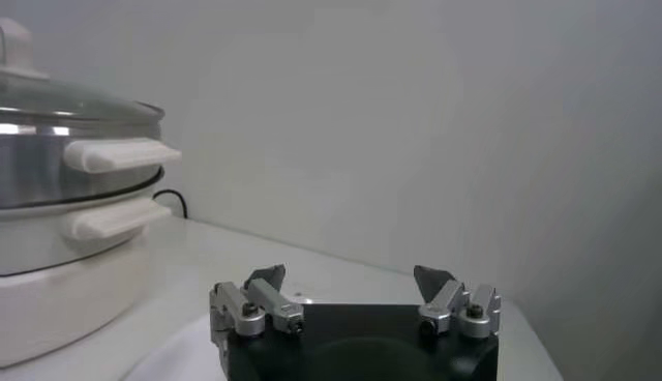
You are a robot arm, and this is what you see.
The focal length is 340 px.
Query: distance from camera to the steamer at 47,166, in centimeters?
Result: Approximately 25.2 centimeters
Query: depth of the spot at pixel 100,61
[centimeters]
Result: Approximately 64.9 centimeters
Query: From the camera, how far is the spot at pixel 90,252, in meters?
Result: Approximately 0.306 meters
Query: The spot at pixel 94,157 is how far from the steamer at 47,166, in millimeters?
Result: Approximately 33 millimeters
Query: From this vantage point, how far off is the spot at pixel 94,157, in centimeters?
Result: Approximately 25.7 centimeters
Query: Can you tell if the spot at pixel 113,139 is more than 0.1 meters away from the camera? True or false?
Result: True
